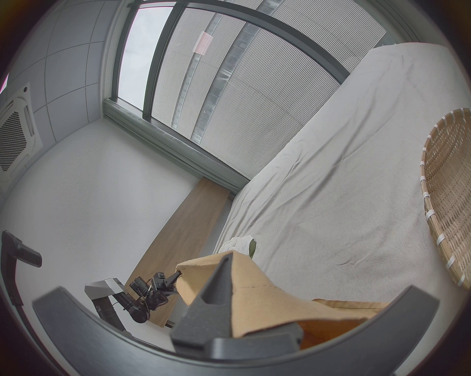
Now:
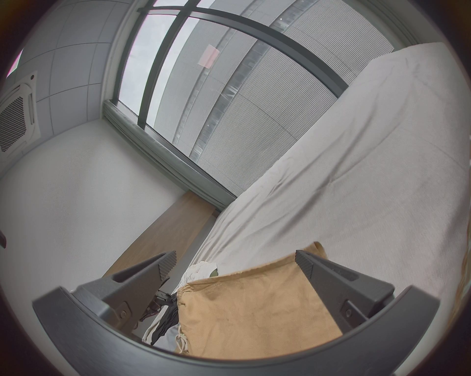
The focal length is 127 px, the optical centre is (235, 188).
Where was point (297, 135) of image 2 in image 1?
[304, 118]
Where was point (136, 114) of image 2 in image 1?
[139, 108]
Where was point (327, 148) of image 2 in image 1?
[336, 133]
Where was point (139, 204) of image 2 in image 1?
[158, 196]
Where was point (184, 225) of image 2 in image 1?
[204, 210]
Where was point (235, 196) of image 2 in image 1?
[248, 179]
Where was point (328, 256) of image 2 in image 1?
[347, 207]
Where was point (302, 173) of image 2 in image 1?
[317, 153]
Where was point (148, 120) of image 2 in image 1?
[152, 113]
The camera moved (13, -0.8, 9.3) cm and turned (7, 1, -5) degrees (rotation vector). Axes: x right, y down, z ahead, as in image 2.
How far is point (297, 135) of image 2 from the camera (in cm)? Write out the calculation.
Same point in image 1: (304, 118)
Lens distortion: too large to triangulate
Depth by eye ~ 89.9 cm
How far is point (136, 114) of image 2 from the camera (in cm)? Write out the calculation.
Same point in image 1: (139, 108)
Lens distortion: too large to triangulate
Depth by eye ~ 135.8 cm
